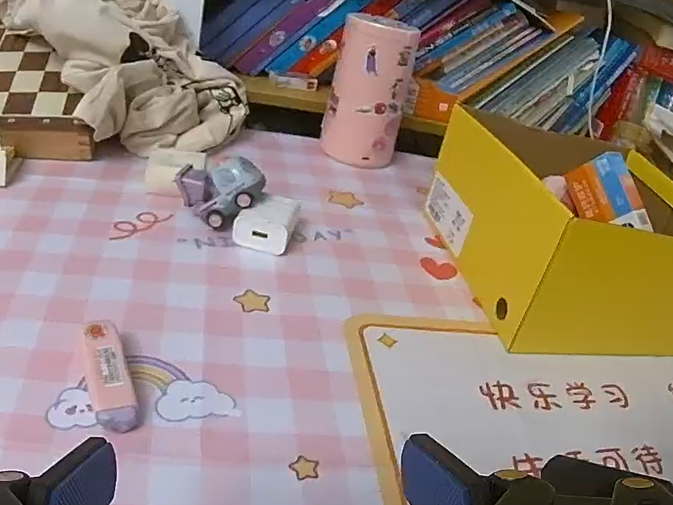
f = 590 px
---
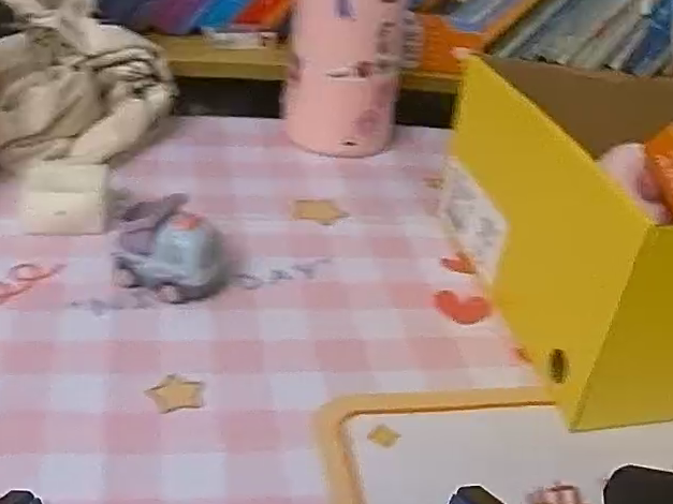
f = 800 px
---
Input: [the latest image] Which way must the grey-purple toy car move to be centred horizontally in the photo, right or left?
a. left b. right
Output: b.
